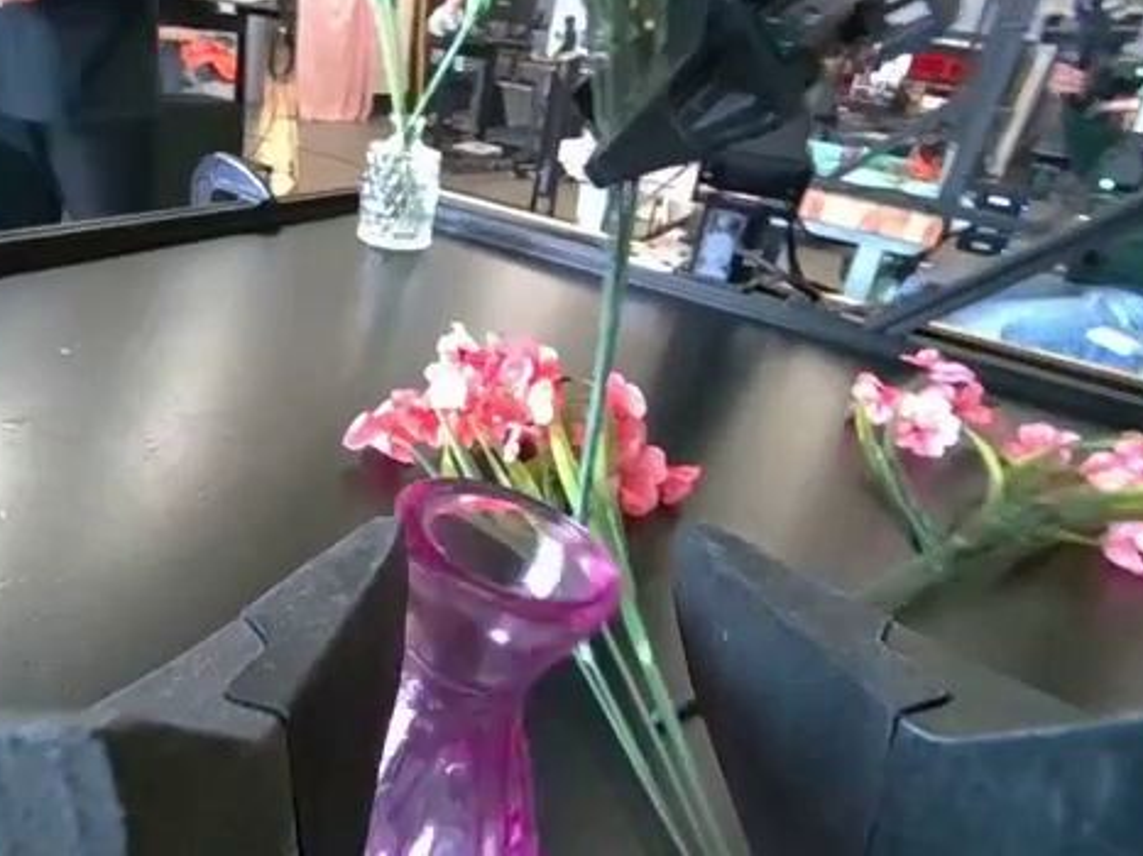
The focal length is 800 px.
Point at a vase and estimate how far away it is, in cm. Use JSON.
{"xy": [400, 187], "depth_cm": 68.2}
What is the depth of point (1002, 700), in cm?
6.1
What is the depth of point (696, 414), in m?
0.46
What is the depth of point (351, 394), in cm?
41.7
